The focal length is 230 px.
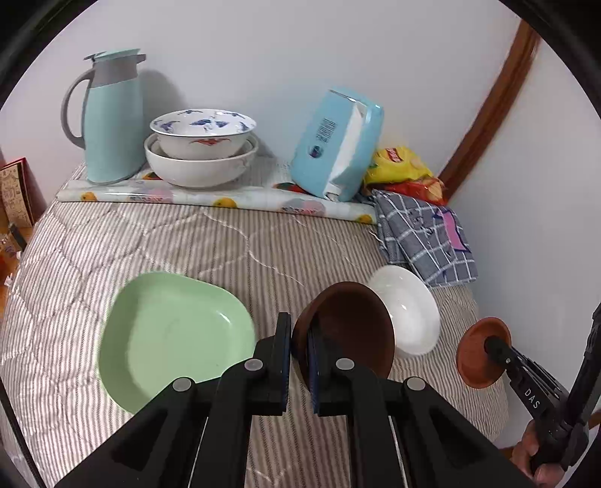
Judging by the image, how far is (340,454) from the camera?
181 millimetres

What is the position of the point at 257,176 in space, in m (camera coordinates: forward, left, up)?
(0.423, 0.076, 0.163)

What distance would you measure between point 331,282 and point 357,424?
0.27 meters

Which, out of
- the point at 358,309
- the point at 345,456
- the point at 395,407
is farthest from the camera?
the point at 345,456

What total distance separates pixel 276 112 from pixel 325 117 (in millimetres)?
134

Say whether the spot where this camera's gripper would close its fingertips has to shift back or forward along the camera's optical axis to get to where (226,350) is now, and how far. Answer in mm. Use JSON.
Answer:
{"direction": "forward", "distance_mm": 80}

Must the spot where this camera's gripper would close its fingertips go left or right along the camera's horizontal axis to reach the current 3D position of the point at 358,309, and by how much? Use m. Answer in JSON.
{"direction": "right", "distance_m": 0.038}

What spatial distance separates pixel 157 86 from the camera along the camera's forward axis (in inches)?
11.51

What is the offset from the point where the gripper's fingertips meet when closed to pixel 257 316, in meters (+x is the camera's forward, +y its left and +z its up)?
(0.128, 0.044, -0.029)

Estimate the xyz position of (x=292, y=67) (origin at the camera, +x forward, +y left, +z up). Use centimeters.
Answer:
(33.1, 0.7, 37.7)

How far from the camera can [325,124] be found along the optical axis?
1.112 feet

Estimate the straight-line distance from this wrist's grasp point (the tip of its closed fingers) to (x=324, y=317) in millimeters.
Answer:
18

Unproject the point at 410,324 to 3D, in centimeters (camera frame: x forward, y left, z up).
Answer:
(28.6, -15.8, -8.8)

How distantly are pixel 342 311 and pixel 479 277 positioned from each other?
2.031 feet

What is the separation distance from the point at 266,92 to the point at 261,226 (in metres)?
0.28

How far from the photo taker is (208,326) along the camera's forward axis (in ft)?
0.71

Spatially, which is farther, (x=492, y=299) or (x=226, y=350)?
(x=492, y=299)

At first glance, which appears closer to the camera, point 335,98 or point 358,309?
point 358,309

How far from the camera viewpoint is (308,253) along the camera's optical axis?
1.121ft

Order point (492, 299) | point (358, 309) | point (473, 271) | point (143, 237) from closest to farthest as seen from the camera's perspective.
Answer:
1. point (358, 309)
2. point (143, 237)
3. point (473, 271)
4. point (492, 299)

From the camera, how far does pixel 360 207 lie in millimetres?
409

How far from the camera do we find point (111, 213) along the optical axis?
271 mm

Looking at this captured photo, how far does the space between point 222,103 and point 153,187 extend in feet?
0.73

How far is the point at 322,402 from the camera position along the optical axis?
0.06 m

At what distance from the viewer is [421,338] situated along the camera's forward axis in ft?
0.85

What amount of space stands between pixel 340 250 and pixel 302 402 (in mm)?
237

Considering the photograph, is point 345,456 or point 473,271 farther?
point 473,271
